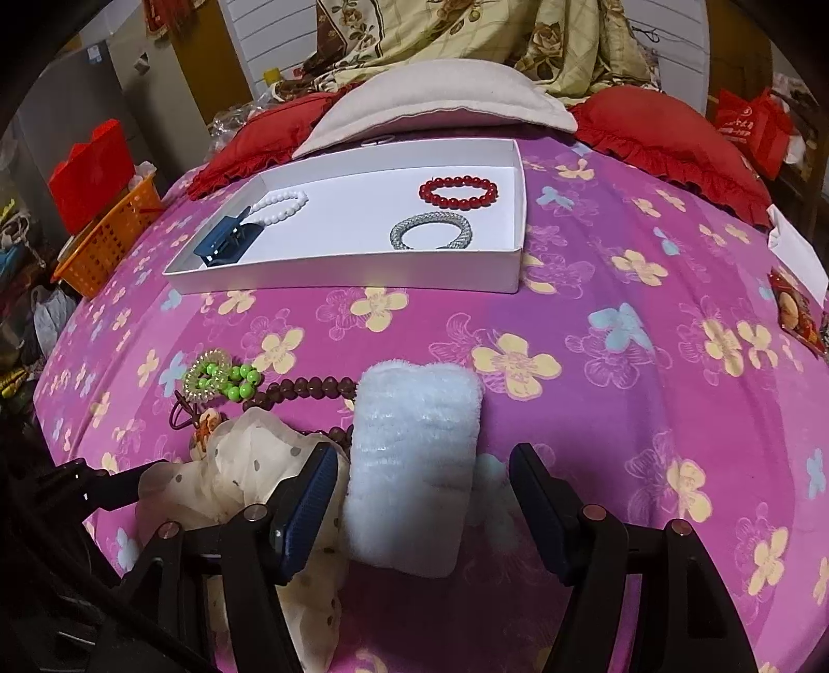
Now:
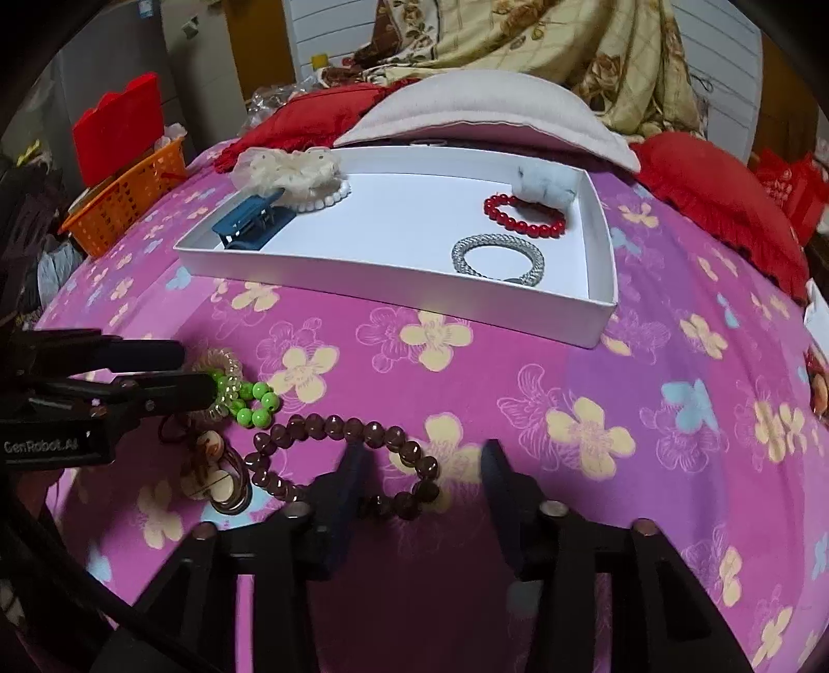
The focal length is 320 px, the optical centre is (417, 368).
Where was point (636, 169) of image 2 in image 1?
[573, 129]
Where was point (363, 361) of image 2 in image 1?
[323, 334]
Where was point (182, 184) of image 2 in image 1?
[160, 216]
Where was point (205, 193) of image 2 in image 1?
[183, 221]
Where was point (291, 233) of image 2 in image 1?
[261, 244]
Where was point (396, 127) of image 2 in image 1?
[345, 131]
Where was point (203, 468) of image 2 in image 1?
[206, 438]
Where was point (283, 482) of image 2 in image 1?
hidden
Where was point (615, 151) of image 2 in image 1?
[551, 116]
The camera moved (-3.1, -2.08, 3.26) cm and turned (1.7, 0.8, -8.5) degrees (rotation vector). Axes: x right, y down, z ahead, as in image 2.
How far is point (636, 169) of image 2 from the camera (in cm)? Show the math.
Same point in image 1: (573, 129)
Lens distortion: too large to triangulate
Depth ~ 26.7 cm
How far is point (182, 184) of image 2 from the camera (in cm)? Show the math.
Same point in image 1: (160, 216)
Lens distortion: too large to triangulate
Depth ~ 43.8 cm
